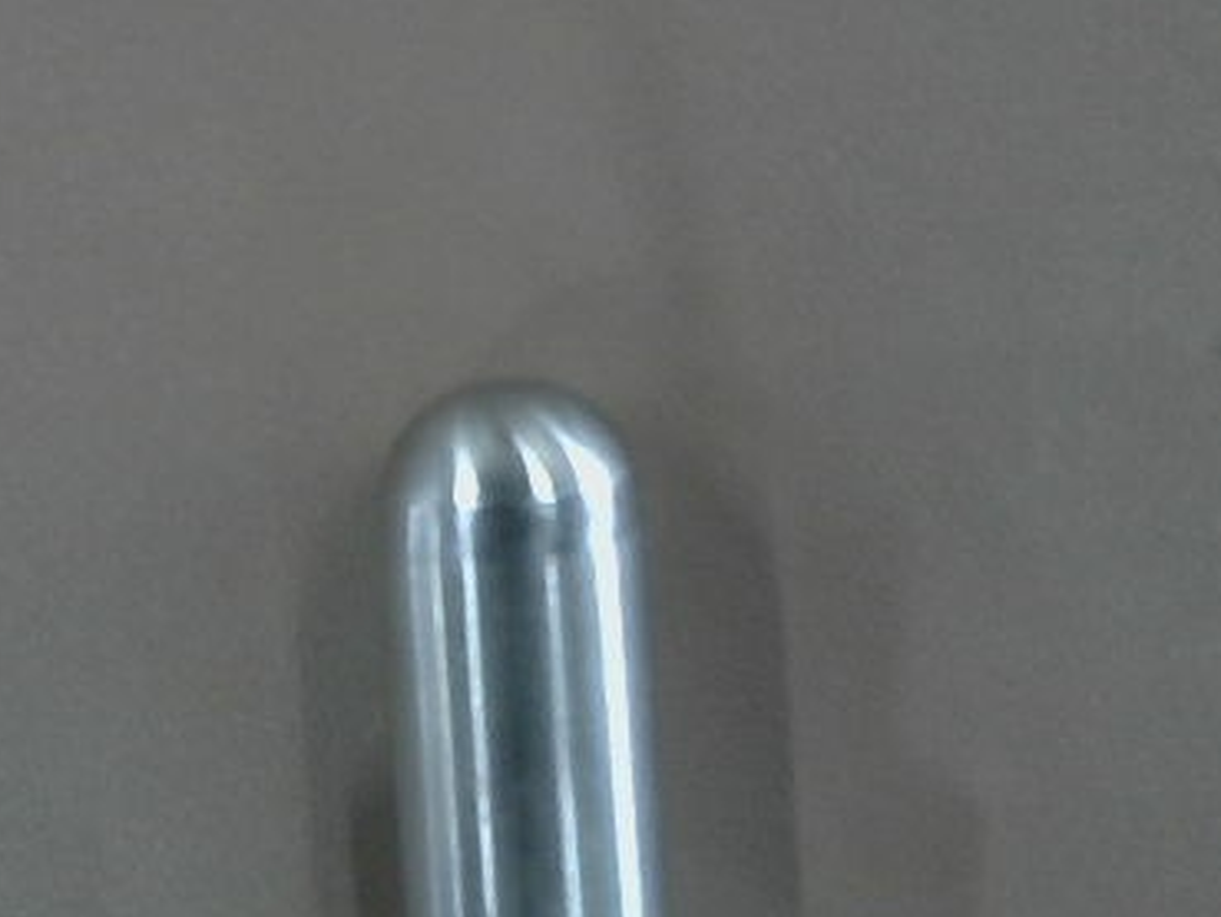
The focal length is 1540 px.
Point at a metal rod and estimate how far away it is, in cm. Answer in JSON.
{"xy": [511, 703], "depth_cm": 14.2}
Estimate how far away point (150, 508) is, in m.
0.154
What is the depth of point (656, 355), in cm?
15.5
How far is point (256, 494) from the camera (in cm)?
15.5
